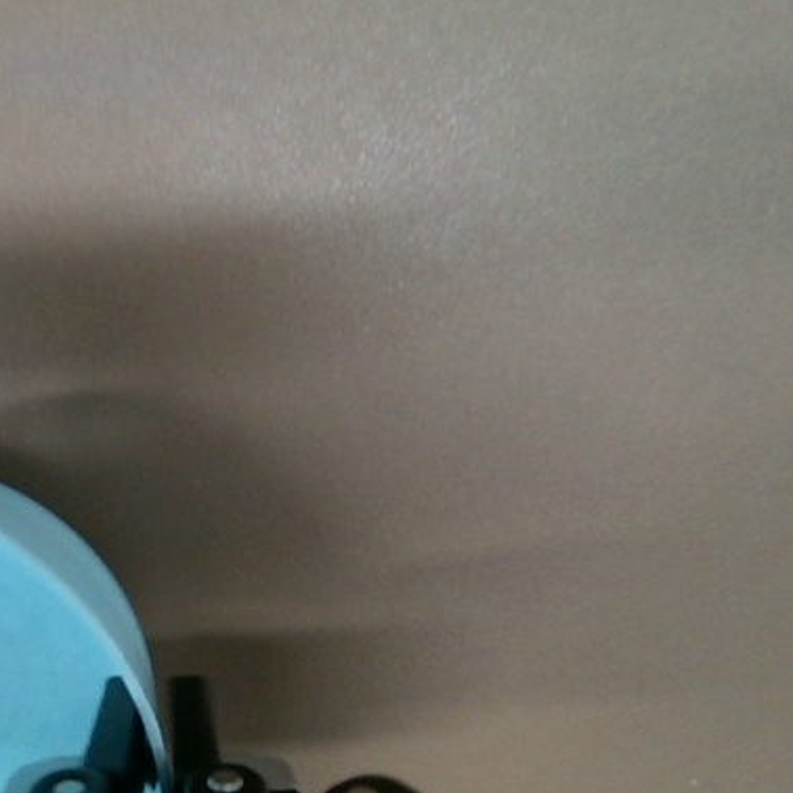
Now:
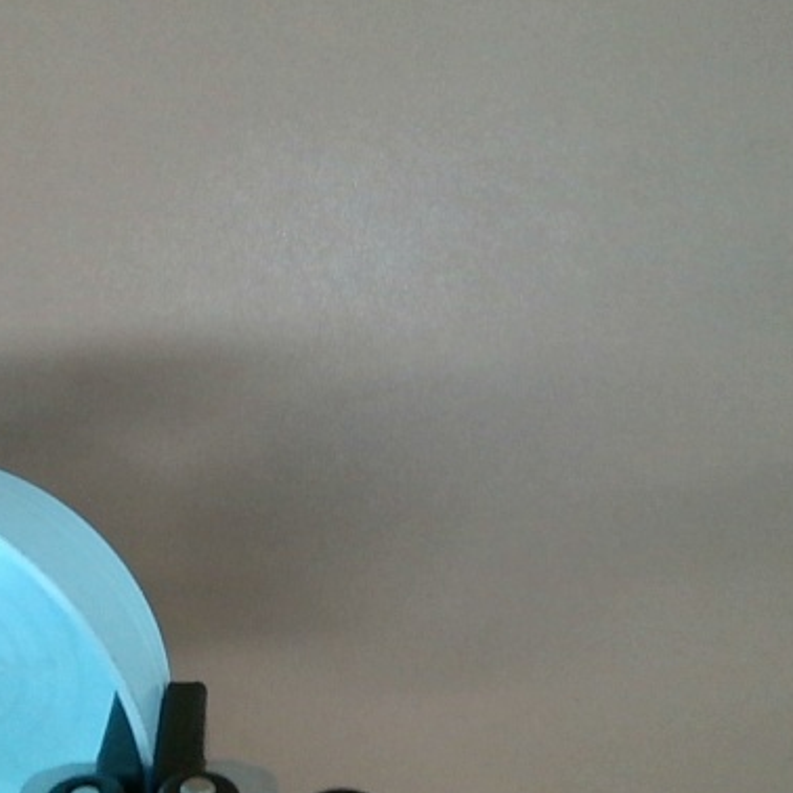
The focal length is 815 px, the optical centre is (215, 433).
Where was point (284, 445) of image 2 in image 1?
[254, 336]
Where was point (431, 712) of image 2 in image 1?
out of view
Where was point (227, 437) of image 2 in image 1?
[144, 322]
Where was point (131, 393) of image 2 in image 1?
out of view
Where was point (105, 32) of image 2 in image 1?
out of view
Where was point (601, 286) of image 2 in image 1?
out of view
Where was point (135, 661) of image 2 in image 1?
moved
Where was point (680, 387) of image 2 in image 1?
out of view
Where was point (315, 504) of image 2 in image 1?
[315, 447]
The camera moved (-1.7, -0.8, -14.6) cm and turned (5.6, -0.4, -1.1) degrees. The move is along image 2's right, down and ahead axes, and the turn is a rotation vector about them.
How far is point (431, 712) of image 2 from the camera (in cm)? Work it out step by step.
In image 1: out of view, so can't triangulate
Depth ≈ 31.9 cm
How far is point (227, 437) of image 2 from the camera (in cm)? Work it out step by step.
In image 1: (144, 322)
Lens distortion: small
With the camera's turn undone = (144, 322) rotated by (-5.6, 0.4, 1.1) degrees = (152, 401)
Parallax in x = 152 − 227 = -75 px
Pixels from centre = 152 − 215 = -63 px
Depth = (focal length × move right − pixels from centre × move ahead) / parallax = (815 × (-1.7) − (-63) × (-14.6)) / (-75) = (-1385.5 − 919.8) / (-75) = -2305.3 / (-75) = 30.7 cm
